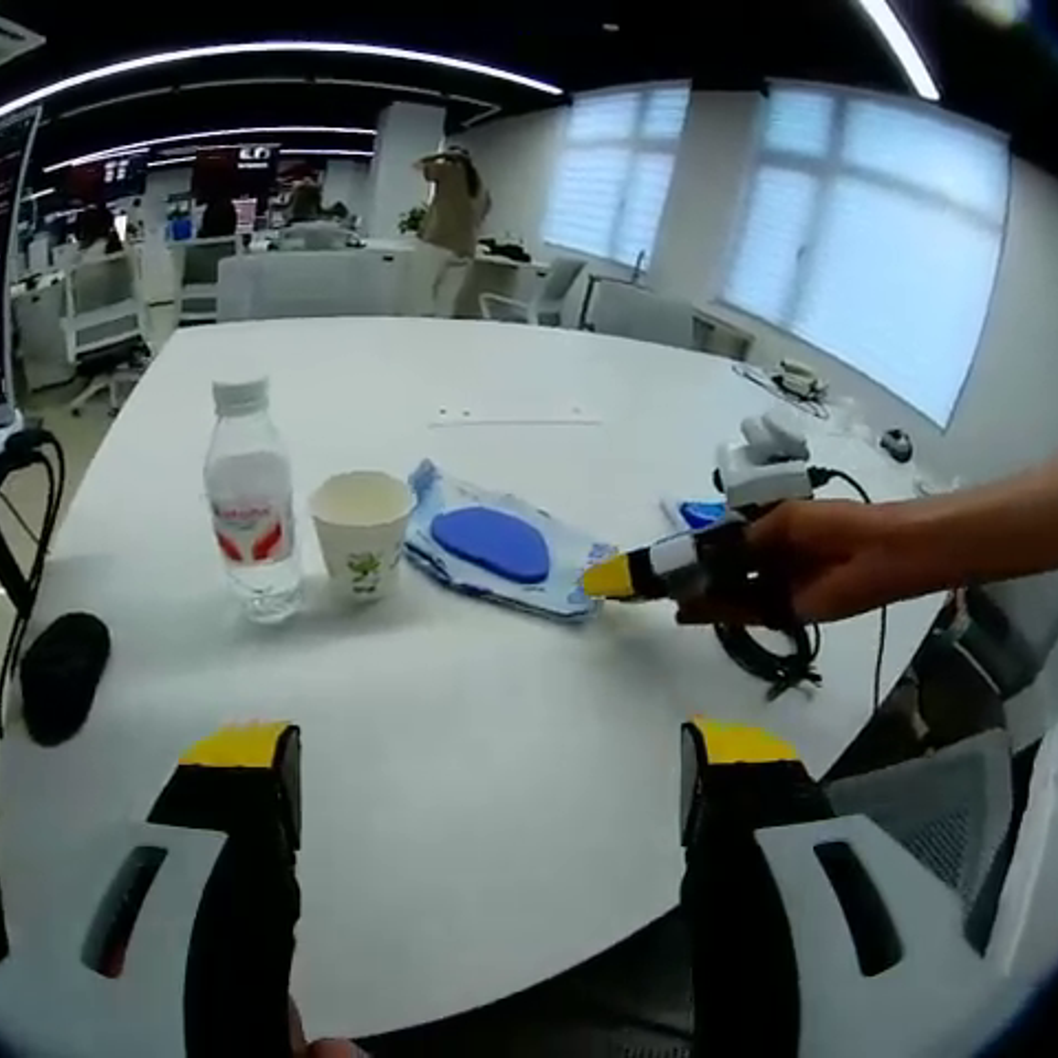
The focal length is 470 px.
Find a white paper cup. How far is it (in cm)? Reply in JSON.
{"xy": [362, 534], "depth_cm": 28.8}
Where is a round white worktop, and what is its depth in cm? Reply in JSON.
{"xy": [479, 706], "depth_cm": 28.6}
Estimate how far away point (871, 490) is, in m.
0.813
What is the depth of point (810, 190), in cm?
168.9
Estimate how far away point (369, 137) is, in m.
4.294
